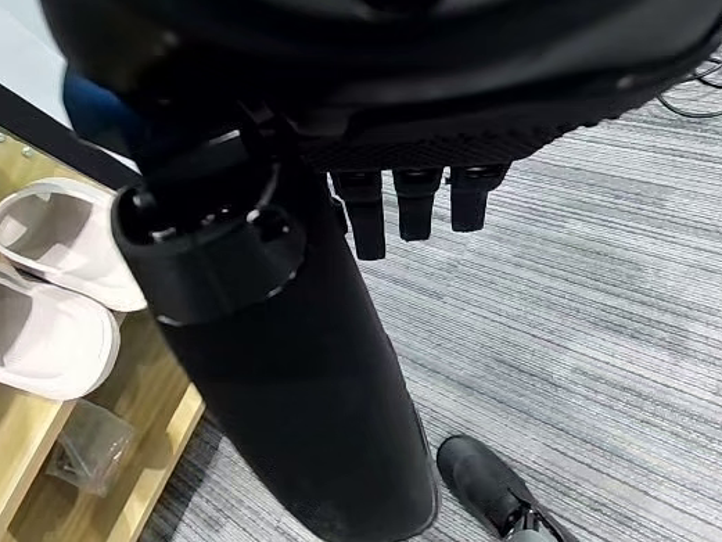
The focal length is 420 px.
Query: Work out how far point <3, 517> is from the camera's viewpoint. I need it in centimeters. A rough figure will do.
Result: 37 centimeters.
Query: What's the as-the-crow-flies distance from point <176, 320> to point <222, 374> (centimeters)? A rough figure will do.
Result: 1 centimeter.
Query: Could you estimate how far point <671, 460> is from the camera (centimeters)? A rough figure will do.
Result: 49 centimeters.
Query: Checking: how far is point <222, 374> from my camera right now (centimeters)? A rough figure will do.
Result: 7 centimeters.
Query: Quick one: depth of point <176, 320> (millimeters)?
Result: 61 millimeters.
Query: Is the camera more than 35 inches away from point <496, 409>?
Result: No.
